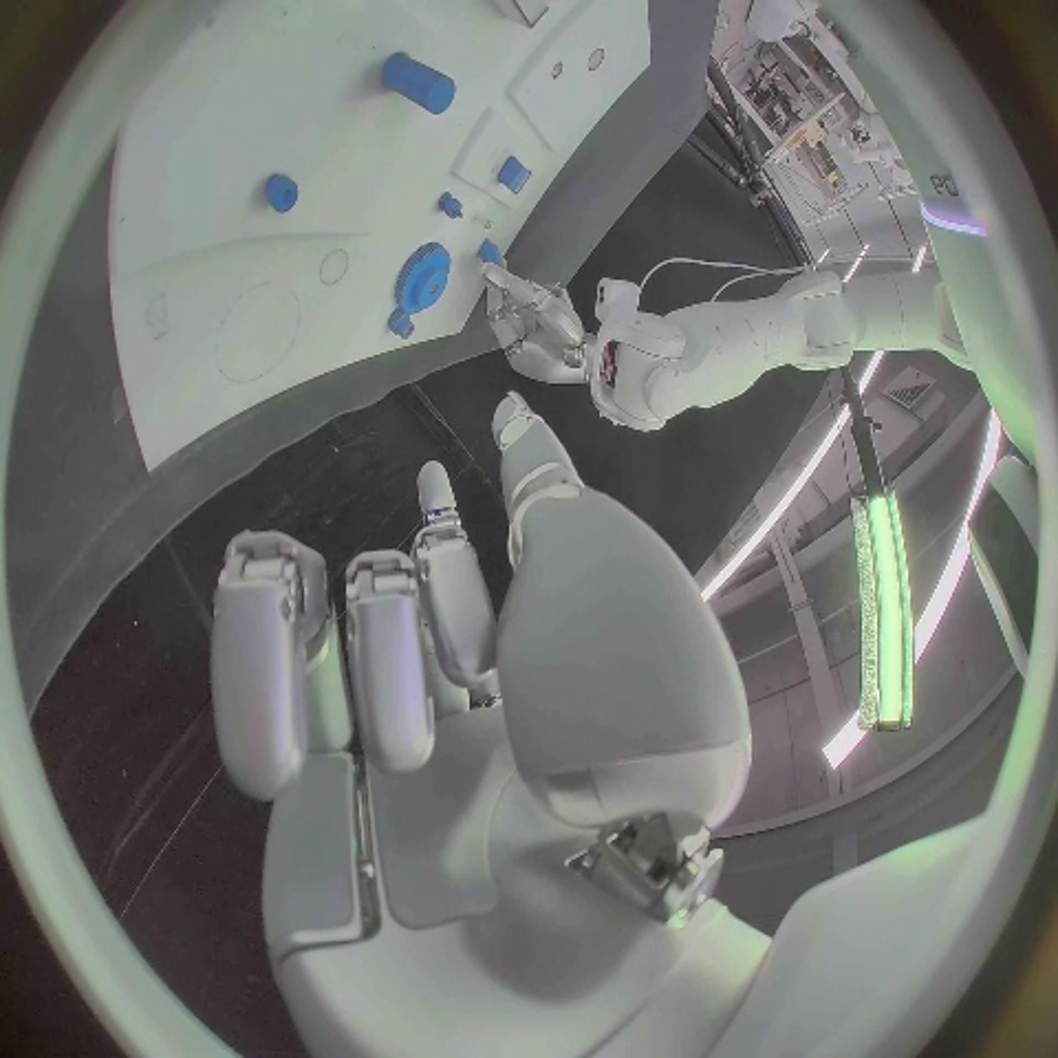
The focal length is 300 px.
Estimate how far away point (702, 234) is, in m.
0.622
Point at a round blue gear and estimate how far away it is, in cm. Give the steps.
Position in the image: (424, 276)
Endpoints: (403, 310), (444, 247)
Span in the image = √((444 - 403)² + (310 - 247)²) = 75 px
Physical span ≈ 6.0 cm
Distance = focal length × physical span / span in the image = 300 × 6.0 / 75 = 24.0 cm
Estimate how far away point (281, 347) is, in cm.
15.6
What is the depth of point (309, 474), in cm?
61.4
